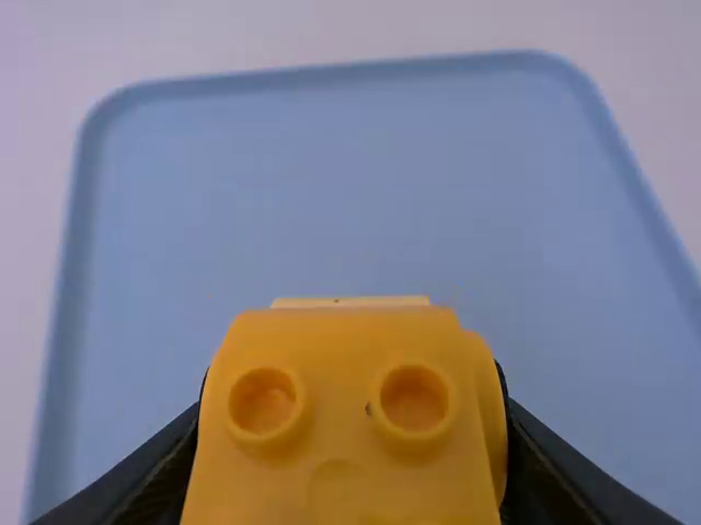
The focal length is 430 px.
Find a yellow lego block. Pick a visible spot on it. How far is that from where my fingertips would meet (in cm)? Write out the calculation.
Where the fingertips would meet: at (355, 424), depth ~ 9.5 cm
Yellow lego block: at (340, 357), depth ~ 7.6 cm
Forward = object depth - fingertip depth = 7.6 - 9.5 = -1.9 cm
Right of the fingertips ~ -0.3 cm
Down from the fingertips ~ -1.9 cm
Total distance = sqrt(forward**2 + right**2 + down**2) = sqrt((-1.9)**2 + (-0.3)**2 + (-1.9)**2) = 2.7 cm
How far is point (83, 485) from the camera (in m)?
0.157
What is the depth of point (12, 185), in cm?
21.3
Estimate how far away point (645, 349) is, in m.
0.181
